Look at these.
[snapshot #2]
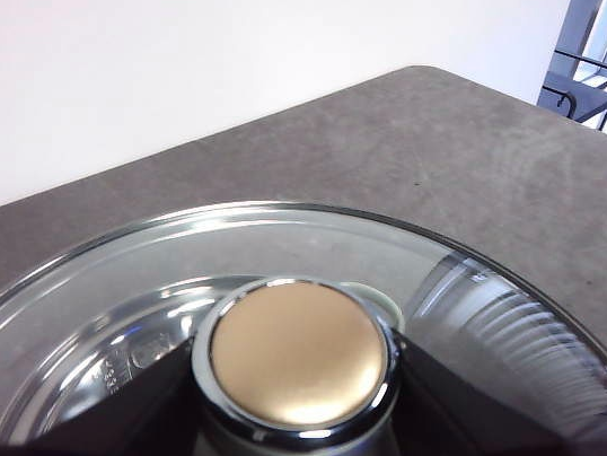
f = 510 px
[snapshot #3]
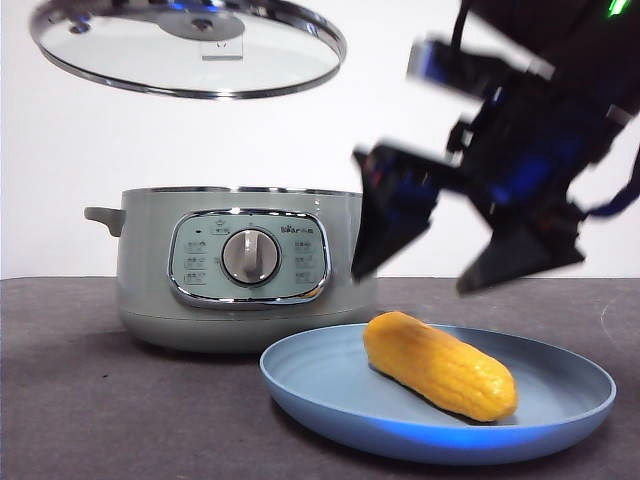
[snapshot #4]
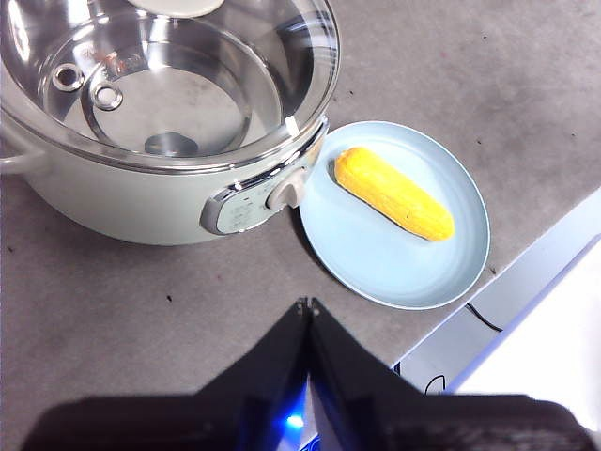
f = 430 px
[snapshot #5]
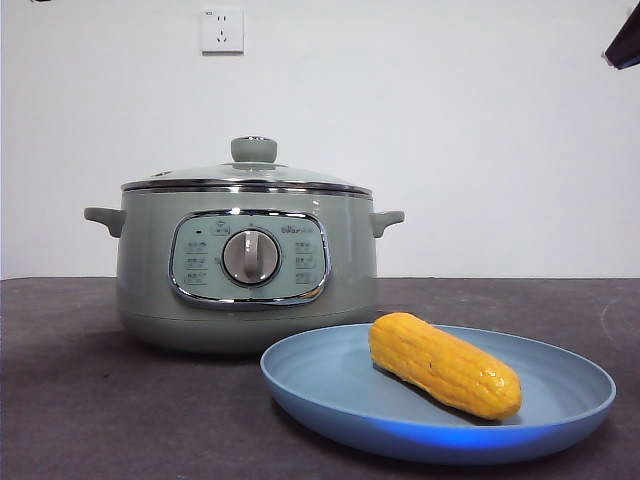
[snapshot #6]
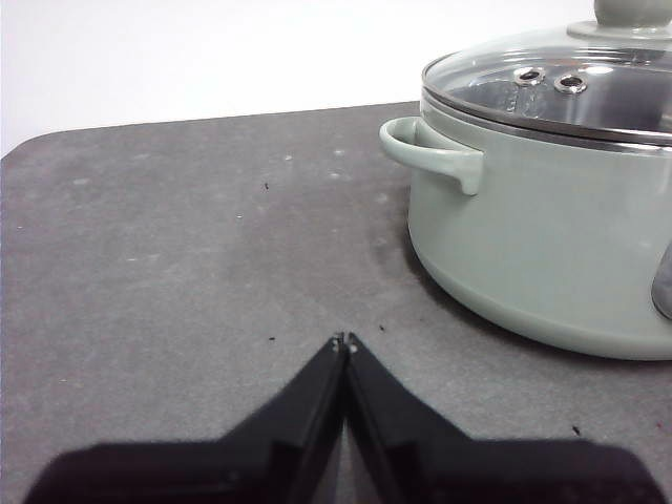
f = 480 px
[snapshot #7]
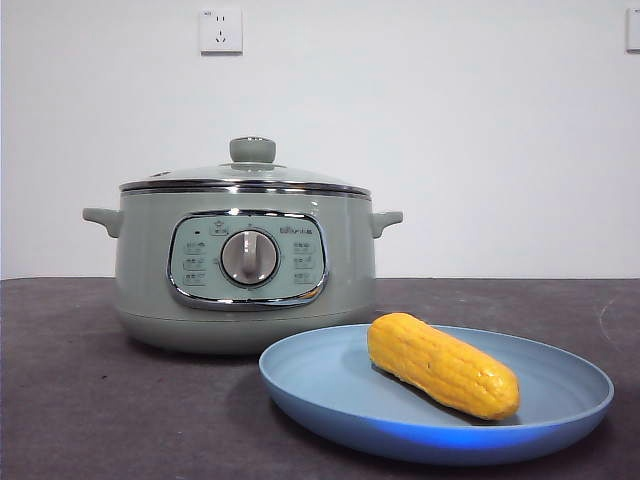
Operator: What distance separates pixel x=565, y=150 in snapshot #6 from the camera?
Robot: About 0.218 meters.
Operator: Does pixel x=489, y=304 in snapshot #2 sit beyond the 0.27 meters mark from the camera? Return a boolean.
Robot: false
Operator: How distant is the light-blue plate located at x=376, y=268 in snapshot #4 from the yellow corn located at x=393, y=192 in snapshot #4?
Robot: It comes to 0.075 meters.
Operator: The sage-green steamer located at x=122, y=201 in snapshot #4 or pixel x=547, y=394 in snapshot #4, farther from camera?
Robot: I think pixel x=547, y=394 in snapshot #4.
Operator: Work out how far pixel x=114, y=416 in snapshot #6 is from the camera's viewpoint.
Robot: I'd say 0.262 meters.
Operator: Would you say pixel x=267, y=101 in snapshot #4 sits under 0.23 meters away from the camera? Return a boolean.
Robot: false
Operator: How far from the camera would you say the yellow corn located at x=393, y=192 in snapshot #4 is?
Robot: About 0.408 meters from the camera.
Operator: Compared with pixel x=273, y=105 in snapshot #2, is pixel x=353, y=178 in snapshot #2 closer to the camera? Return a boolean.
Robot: true
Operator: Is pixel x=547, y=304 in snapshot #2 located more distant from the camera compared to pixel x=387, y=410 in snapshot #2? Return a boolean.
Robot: true
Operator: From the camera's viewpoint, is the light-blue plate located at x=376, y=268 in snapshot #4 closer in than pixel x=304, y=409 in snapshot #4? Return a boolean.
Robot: false
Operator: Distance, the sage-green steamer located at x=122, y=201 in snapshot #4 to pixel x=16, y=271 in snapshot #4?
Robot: 0.130 meters or so.
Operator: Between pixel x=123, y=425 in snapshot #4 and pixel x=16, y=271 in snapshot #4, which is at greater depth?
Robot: Looks like pixel x=16, y=271 in snapshot #4.
